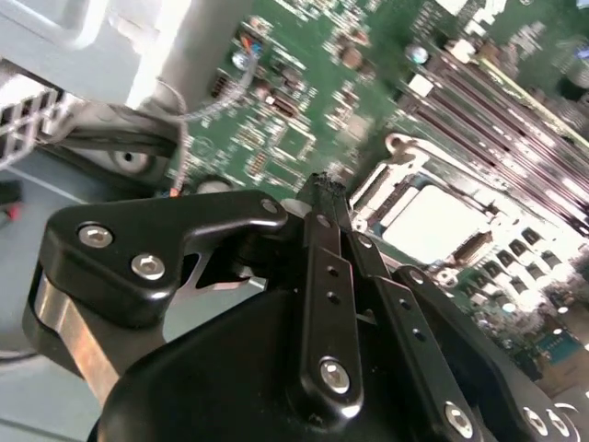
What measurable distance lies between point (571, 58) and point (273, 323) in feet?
0.634

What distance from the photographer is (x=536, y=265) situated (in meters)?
0.236

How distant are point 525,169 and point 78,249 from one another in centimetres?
21.5

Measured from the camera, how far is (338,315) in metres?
0.079

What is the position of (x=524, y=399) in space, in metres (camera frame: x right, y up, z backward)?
(0.053, -0.041, -0.083)

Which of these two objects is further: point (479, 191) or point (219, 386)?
point (479, 191)

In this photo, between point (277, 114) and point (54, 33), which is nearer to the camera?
point (54, 33)

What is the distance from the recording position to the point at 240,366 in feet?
0.215

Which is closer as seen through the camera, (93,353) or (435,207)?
(93,353)

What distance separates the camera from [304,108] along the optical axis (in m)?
0.186

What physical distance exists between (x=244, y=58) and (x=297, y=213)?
0.294ft

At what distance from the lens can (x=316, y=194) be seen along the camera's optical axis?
145mm

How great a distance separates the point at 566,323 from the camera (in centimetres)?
25.2

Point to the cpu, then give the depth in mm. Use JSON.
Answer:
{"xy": [433, 222], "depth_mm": 210}

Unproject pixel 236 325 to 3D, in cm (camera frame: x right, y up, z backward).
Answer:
(-1.2, -2.1, -7.3)

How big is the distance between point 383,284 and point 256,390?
48mm

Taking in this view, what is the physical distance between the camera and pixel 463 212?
20.6 centimetres

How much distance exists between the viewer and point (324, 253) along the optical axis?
9.8cm
